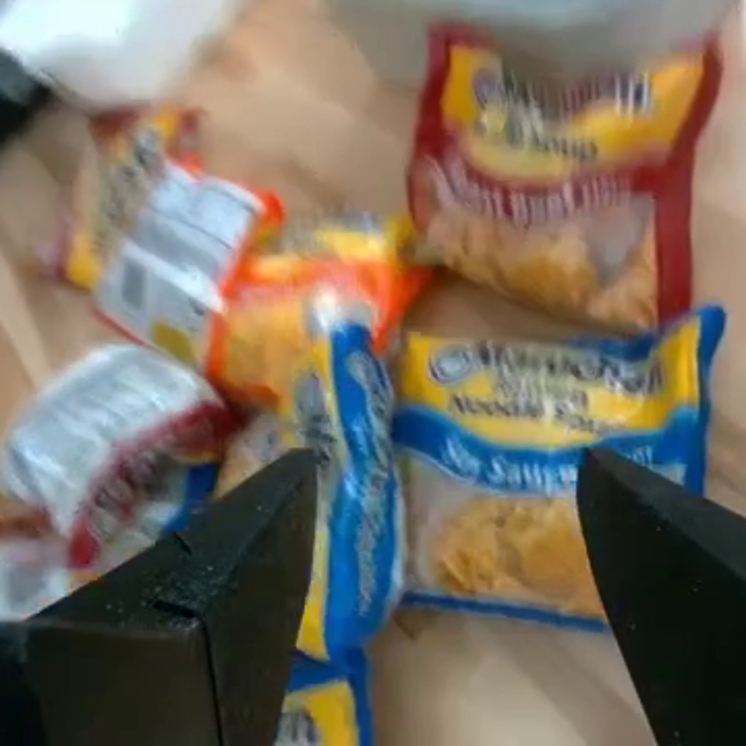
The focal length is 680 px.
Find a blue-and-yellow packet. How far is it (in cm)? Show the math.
Pixel: (512, 405)
Edges: (557, 344), (578, 625)
Size in pixels = sqrt((578 - 557)^2 + (625 - 344)^2) = 282 px
True size: about 10.1 cm
Distance from the camera = focal length * true size / size in pixels = 680 * 10.1 / 282 = 24.4 cm
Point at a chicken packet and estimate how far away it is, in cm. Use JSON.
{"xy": [554, 158], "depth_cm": 24.5}
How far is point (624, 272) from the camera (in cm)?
25.4
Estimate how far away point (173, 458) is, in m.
0.304
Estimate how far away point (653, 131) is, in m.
0.235
